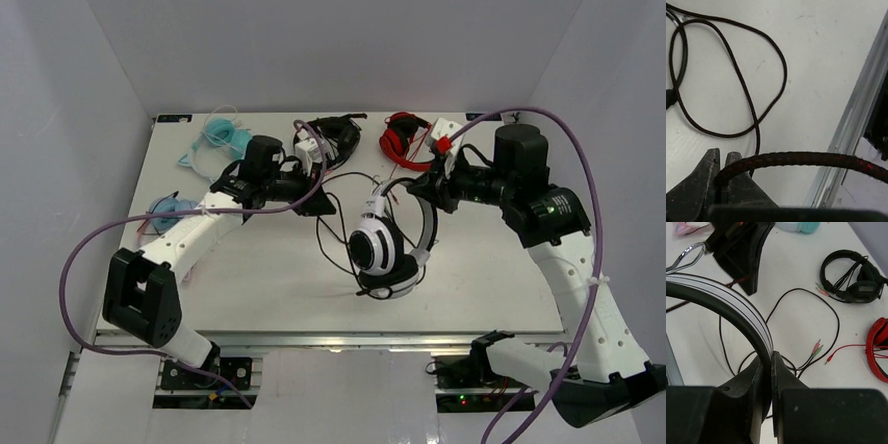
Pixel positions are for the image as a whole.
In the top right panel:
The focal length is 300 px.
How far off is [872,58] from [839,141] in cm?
17.1

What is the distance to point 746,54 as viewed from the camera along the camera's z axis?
1.287 ft

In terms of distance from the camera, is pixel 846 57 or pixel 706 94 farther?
pixel 846 57

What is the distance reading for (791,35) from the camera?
0.445 metres

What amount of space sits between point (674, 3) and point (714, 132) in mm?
156

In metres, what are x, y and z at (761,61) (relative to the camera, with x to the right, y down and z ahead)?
(-0.021, -0.065, 0.405)

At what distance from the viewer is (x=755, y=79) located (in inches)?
15.54

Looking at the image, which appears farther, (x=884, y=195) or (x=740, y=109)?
(x=884, y=195)

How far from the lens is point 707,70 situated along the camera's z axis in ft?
1.162

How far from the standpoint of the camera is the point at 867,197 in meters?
0.484

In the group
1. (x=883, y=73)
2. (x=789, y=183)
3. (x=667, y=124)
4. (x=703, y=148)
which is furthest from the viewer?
(x=883, y=73)

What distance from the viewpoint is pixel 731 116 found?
0.364 m

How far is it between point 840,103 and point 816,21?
0.130 m

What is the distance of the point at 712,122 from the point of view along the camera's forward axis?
0.348 metres

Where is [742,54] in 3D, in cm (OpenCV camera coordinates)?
(-4.5, -7.2, 38.8)

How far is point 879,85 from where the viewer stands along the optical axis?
54.0 centimetres

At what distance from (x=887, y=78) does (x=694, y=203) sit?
1.719 ft
